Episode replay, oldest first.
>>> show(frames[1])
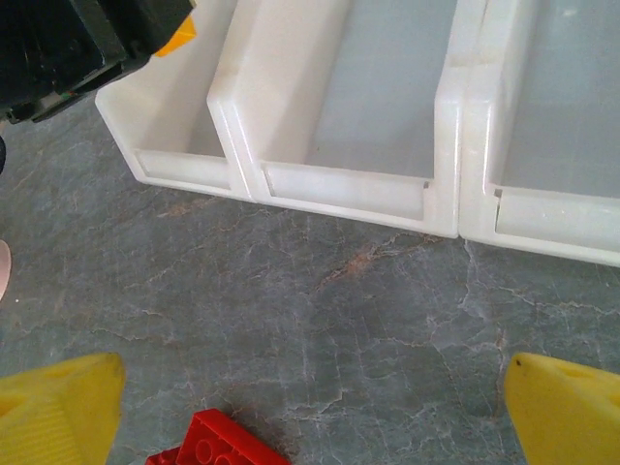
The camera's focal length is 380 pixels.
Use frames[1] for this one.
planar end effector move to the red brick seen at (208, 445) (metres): left: 0.06, down: 0.14
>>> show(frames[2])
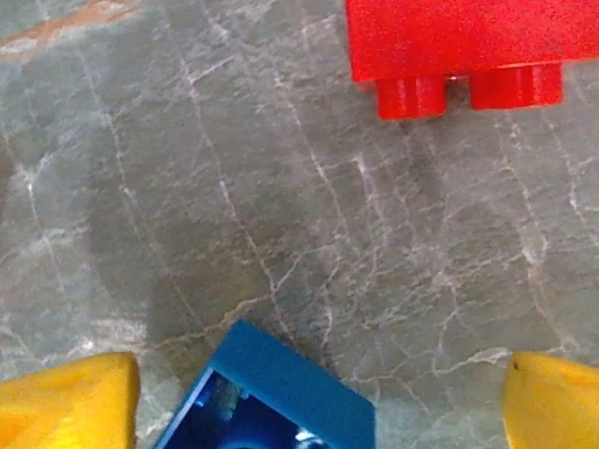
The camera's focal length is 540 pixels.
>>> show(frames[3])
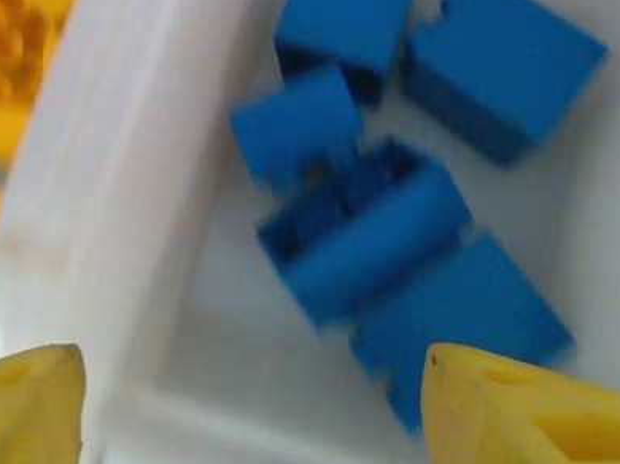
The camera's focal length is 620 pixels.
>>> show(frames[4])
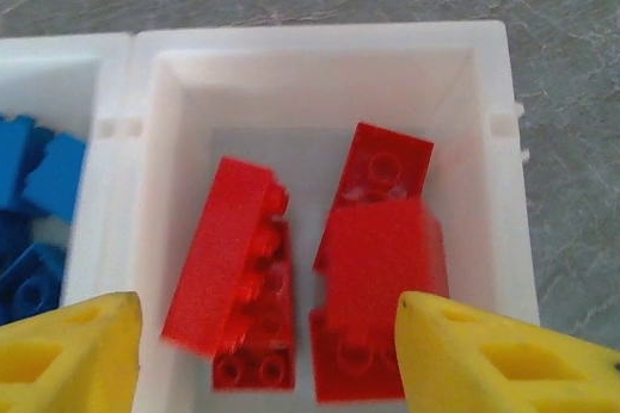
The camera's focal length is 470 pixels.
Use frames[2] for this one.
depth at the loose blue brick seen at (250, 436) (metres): 0.09
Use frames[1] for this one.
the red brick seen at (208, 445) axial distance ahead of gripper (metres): 0.07
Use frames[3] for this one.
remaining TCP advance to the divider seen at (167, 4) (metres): 0.06
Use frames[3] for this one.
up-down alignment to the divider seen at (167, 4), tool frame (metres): up: 0.04
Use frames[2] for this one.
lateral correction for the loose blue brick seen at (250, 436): left
